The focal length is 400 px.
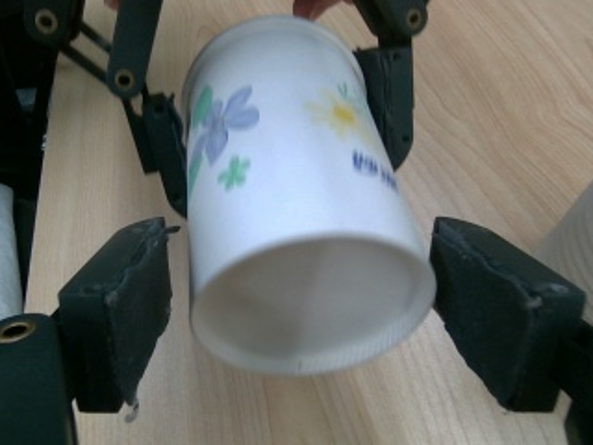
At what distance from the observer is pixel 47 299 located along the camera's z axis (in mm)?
203

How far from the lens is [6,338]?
0.206 ft

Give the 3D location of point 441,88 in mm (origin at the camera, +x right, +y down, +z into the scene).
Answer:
(87, -81, 250)

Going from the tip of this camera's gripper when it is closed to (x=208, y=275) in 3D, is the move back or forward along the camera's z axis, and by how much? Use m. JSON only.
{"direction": "back", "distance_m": 0.029}

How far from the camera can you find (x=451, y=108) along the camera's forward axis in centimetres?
24.0

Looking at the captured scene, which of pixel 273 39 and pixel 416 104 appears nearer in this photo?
pixel 273 39

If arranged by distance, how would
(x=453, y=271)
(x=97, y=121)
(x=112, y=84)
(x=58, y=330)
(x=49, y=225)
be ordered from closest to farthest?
(x=58, y=330), (x=453, y=271), (x=112, y=84), (x=49, y=225), (x=97, y=121)

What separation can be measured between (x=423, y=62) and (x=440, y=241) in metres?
0.209

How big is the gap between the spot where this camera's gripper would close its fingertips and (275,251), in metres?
0.045

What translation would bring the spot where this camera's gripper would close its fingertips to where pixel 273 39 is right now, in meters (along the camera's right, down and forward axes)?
(-0.007, -0.060, 0.004)

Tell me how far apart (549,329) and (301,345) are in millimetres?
55

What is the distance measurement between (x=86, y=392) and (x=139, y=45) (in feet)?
0.291

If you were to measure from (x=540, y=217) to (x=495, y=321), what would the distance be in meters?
0.146

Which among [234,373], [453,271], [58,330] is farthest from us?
[234,373]

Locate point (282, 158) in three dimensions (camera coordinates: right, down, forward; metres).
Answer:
(-0.003, -0.014, 0.090)

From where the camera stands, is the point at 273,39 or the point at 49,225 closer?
the point at 273,39

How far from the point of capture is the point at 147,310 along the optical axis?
82 millimetres

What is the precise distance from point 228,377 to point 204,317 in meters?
0.095

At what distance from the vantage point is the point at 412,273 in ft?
0.251

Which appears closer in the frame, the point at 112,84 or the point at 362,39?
the point at 112,84

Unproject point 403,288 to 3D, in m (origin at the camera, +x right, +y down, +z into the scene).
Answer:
(0.020, 0.013, 0.079)

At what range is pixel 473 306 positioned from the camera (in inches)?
3.20

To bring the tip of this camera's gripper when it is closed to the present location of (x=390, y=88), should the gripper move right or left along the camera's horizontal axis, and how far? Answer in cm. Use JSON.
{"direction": "right", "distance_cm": 3.0}

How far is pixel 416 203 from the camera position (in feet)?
0.686

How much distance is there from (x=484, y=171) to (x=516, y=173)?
0.015 m

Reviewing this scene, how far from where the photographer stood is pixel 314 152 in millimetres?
91

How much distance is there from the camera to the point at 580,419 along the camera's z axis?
0.065 m
